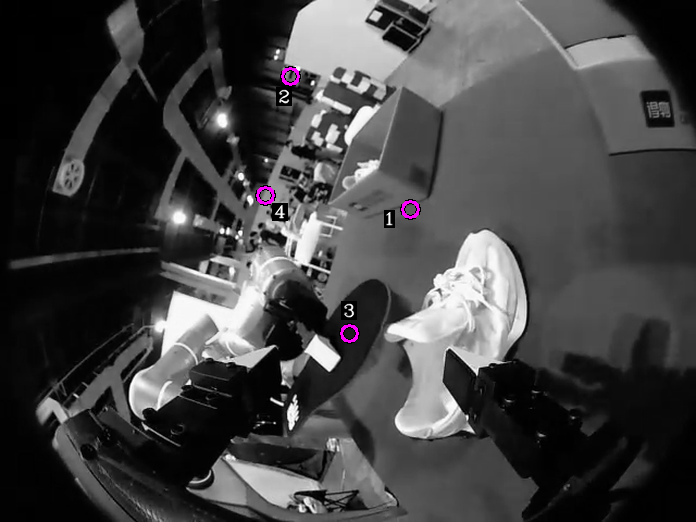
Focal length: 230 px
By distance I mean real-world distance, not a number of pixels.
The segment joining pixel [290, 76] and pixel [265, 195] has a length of 382 cm.
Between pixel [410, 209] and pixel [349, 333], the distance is 41 cm.
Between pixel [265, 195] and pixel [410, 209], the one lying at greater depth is pixel [265, 195].
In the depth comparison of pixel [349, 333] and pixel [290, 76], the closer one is pixel [349, 333].
